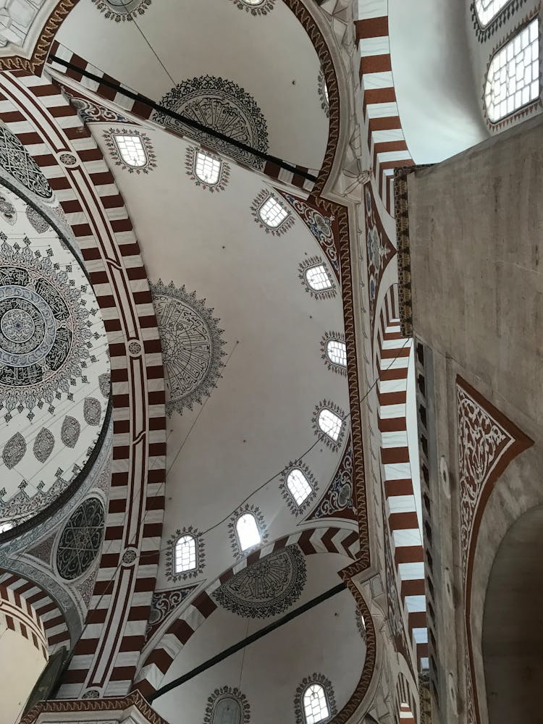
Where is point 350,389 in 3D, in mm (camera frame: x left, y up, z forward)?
(-906, -313, 6805)

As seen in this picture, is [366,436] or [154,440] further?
[154,440]

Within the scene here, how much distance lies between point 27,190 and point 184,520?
223 inches

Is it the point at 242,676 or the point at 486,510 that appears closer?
the point at 486,510

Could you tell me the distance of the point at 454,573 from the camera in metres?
3.54

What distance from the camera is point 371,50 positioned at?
4.98 meters

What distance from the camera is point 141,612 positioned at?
859 cm

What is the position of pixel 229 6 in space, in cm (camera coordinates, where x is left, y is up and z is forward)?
(45, 381, 632)

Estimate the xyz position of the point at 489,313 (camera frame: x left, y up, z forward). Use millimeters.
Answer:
(-933, 206, 2521)

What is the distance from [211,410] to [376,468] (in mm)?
3864

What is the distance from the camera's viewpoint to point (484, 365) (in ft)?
8.79

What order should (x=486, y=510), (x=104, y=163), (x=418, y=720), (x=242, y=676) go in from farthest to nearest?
(x=242, y=676), (x=104, y=163), (x=418, y=720), (x=486, y=510)

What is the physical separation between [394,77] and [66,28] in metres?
3.44

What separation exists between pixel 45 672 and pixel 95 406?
420 centimetres

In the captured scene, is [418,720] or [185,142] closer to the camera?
[418,720]

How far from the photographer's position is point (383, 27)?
491 cm

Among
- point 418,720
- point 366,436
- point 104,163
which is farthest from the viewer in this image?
point 104,163

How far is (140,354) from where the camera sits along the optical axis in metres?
9.61

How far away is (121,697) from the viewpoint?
7.63 metres

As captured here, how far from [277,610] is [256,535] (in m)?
1.80

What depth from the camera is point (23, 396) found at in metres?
10.7

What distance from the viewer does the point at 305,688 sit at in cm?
946

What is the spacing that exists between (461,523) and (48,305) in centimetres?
894
